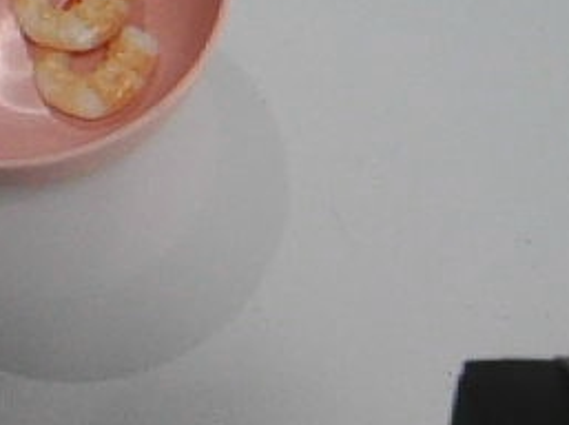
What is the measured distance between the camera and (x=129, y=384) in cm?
33.8

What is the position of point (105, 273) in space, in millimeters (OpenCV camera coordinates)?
(-58, 20, 351)

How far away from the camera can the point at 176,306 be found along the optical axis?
1.146ft

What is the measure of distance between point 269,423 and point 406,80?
0.428 feet

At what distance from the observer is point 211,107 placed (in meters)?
0.376

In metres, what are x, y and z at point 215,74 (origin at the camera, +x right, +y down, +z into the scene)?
(-0.024, -0.049, 0.381)

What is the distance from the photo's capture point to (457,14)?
400mm

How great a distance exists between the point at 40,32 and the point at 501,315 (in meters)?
0.177

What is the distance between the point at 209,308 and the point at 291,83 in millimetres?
87

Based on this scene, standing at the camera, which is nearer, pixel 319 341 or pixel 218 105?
pixel 319 341

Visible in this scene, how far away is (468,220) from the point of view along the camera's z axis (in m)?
0.370

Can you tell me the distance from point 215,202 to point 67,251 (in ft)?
0.170

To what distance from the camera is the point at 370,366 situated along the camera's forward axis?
349mm

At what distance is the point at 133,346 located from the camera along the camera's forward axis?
34.3 centimetres

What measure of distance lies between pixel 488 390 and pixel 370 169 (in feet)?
0.876

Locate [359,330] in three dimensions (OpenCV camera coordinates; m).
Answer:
(0.024, 0.037, 0.352)

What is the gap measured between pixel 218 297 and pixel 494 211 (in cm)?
9.8

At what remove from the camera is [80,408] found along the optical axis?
0.334 metres

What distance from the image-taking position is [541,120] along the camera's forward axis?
38.8 cm
